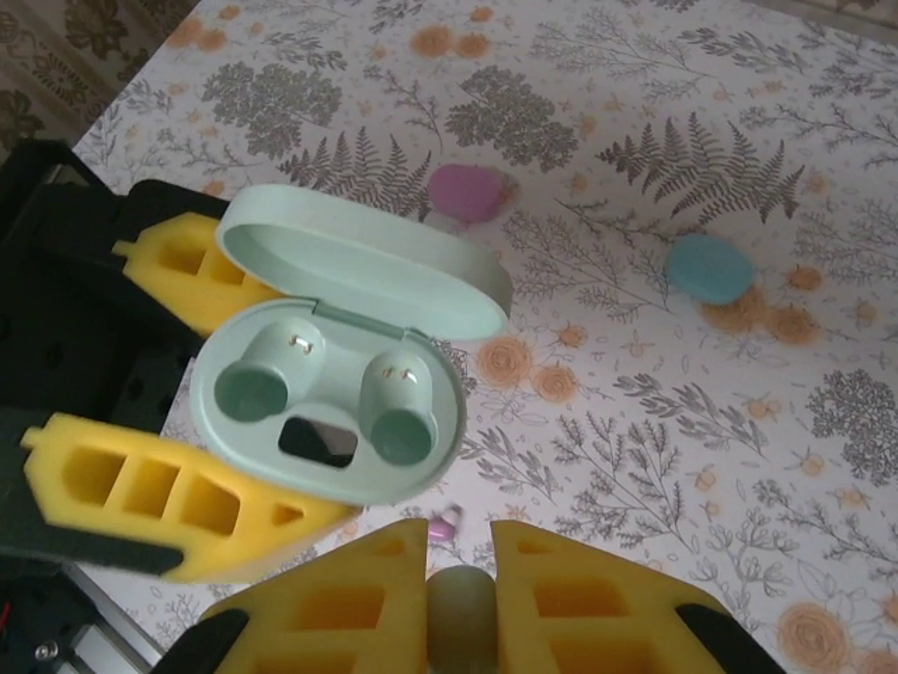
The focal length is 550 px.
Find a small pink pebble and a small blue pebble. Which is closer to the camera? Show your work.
Small pink pebble: at (466, 193), depth ≈ 43.9 cm
Small blue pebble: at (706, 266), depth ≈ 38.9 cm
Depths: 38.9 < 43.9
Answer: small blue pebble
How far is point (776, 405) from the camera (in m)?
0.376
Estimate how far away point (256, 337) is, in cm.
11.9
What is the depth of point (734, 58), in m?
0.467
